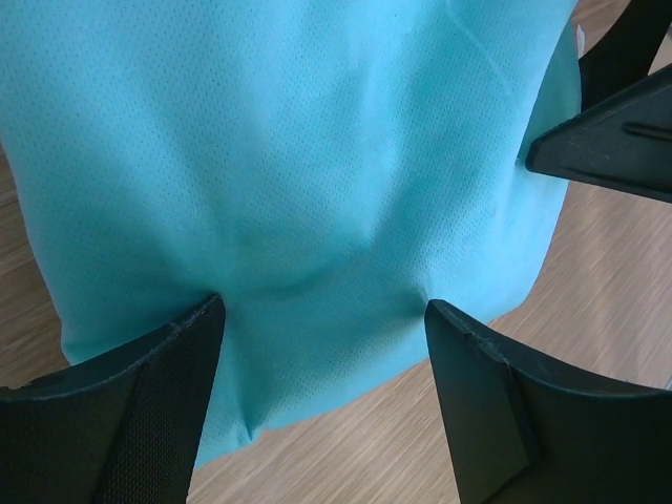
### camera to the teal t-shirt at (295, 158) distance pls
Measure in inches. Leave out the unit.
5.3

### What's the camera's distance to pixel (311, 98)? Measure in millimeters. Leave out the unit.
133

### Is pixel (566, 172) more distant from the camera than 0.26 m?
No

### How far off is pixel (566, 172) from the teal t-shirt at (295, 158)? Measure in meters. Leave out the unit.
0.114

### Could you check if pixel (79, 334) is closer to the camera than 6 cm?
No

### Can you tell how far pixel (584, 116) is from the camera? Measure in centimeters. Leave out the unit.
16.1

